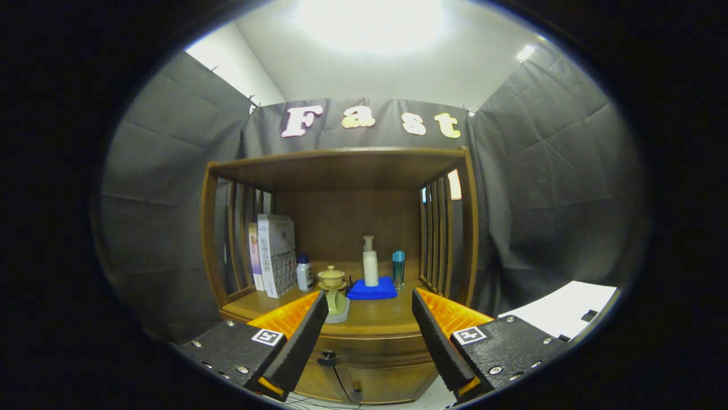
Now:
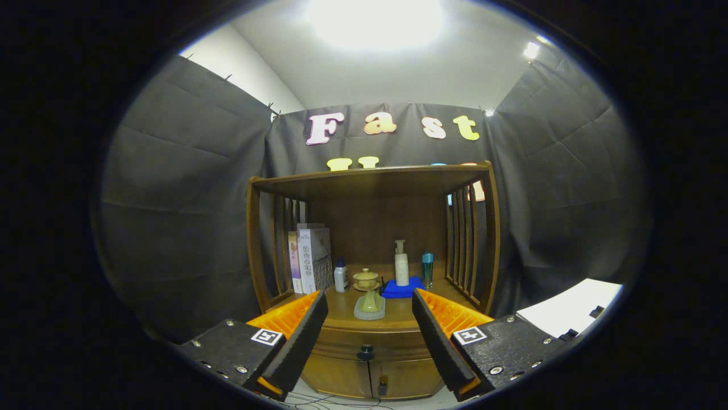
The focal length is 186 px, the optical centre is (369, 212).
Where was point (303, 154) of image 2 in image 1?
[278, 146]
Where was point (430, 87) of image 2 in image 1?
[415, 86]
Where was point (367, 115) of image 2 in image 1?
[346, 108]
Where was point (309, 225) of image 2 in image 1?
[270, 217]
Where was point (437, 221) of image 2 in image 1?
[409, 217]
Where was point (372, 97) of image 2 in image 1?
[355, 91]
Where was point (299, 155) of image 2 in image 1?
[273, 147]
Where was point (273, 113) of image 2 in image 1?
[252, 104]
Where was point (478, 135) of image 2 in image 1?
[459, 133]
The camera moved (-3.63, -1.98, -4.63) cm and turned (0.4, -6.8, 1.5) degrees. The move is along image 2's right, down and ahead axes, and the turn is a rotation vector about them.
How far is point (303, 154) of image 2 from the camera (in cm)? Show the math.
Match in image 1: (278, 146)
Lens distortion: too large to triangulate
Depth by eye ≈ 116.2 cm
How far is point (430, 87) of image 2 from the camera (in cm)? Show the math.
Match in image 1: (415, 86)
Lens distortion: too large to triangulate
Depth by eye ≈ 193.2 cm
